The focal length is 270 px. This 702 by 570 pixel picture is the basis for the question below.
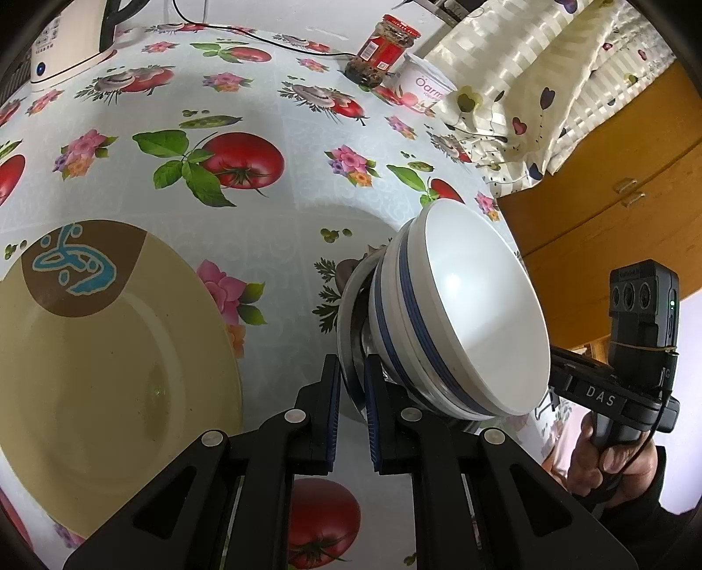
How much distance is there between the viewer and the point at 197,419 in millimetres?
90

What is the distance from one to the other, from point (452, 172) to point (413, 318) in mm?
340

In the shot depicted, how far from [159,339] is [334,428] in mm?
81

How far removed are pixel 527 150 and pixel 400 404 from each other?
74.1 cm

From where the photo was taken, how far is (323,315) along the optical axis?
0.540 ft

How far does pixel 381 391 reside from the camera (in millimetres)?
91

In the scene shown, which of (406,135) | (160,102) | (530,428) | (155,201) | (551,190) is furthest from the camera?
(551,190)

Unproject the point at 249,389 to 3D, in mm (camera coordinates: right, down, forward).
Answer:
(-52, 49, 127)

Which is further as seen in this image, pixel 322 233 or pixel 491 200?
pixel 491 200

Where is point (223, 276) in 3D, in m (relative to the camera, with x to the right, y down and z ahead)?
(-0.071, -0.010, 0.141)

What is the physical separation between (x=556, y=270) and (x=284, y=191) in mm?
1003

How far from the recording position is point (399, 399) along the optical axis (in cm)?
8.7

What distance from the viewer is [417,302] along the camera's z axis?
3.69 inches

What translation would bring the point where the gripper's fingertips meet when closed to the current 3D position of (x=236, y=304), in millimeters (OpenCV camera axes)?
(-62, -30, 9)

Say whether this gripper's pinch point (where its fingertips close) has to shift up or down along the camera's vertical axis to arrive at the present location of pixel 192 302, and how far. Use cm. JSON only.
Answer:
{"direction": "up", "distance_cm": 3.2}

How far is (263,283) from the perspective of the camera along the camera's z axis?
6.00 inches

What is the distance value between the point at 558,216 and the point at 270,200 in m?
1.021

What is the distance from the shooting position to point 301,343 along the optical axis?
0.151 meters

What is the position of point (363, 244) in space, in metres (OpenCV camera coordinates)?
(0.011, -0.038, 0.202)

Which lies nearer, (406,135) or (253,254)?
(253,254)

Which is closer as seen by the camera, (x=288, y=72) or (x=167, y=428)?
(x=167, y=428)

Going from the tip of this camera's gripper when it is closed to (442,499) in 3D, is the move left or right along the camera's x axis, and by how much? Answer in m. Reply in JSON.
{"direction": "right", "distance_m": 0.021}

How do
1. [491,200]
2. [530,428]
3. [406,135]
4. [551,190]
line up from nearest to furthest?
[530,428], [406,135], [491,200], [551,190]

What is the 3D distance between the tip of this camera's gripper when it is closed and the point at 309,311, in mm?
46

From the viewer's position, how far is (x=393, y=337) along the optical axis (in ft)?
0.337

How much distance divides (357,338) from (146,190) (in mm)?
162

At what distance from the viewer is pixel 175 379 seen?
92 millimetres
